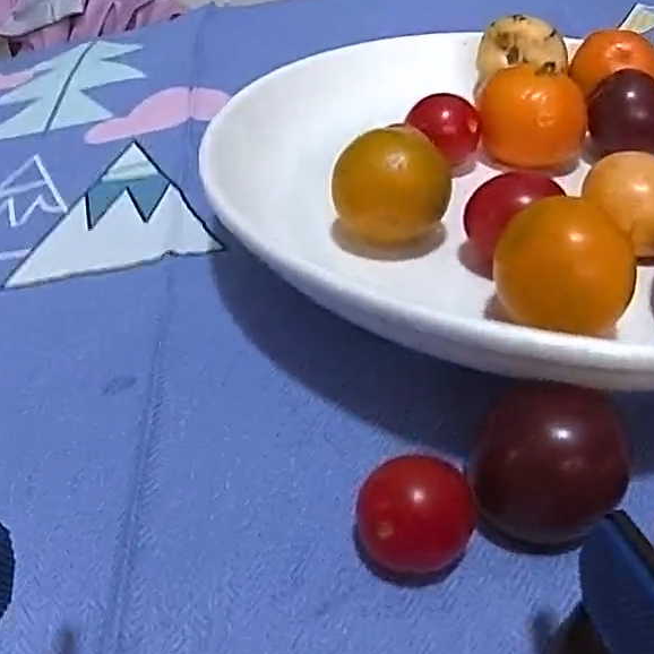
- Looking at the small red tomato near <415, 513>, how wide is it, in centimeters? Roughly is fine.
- 3 centimeters
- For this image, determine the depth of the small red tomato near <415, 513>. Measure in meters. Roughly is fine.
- 0.14 meters
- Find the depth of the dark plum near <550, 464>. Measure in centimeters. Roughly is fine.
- 14 centimeters
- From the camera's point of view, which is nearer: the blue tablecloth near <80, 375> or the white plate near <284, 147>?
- the blue tablecloth
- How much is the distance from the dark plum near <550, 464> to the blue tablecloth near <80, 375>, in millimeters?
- 145 millimeters
